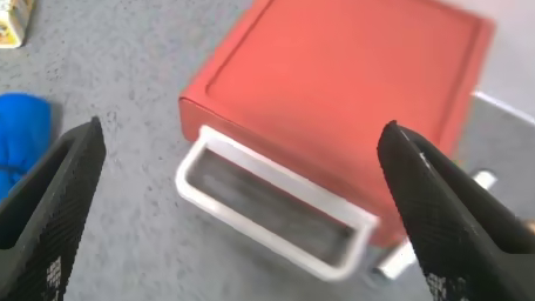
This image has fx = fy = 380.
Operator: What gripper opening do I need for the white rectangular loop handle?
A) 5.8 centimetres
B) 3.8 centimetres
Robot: A
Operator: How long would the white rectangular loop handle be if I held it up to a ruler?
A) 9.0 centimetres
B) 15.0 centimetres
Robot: B
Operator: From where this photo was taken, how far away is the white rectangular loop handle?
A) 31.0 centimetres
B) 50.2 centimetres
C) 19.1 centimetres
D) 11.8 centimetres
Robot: A
